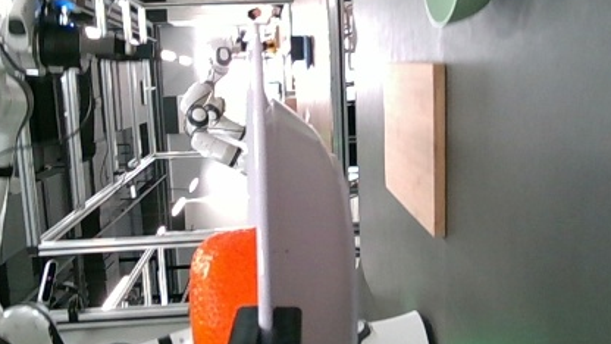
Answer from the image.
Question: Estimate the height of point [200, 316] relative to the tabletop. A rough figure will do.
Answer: 10 inches.

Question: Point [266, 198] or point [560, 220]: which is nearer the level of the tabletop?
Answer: Point [560, 220].

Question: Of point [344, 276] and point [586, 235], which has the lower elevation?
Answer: Point [586, 235].

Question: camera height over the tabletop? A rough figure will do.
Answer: 9 inches.

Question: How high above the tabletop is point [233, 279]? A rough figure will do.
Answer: 10 inches.

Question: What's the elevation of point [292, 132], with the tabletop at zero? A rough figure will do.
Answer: 9 inches.

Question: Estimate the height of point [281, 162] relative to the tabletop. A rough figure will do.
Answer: 9 inches.

